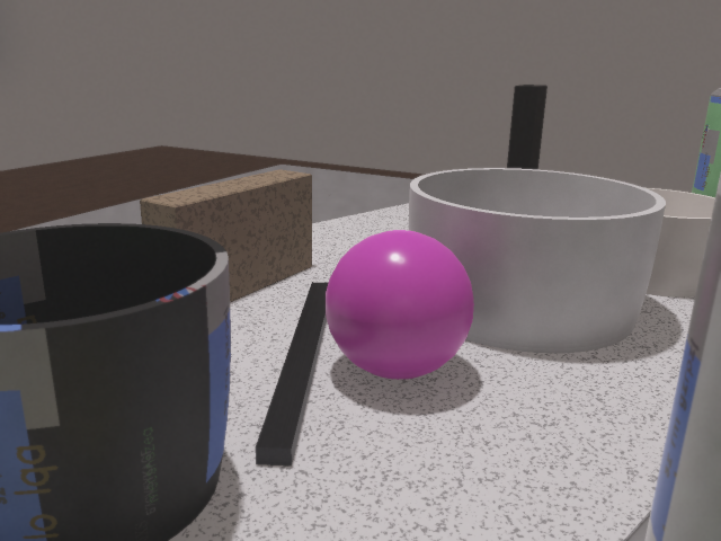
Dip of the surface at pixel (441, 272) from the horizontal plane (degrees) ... 50
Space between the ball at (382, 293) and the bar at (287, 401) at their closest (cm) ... 1.3
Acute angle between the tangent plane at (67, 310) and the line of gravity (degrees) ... 3
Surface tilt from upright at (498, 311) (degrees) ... 6
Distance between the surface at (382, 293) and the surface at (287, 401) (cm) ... 5.8
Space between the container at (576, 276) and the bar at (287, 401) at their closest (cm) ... 4.7
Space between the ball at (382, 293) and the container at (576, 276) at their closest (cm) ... 1.5
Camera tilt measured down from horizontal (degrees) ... 19
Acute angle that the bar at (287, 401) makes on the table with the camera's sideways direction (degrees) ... 87
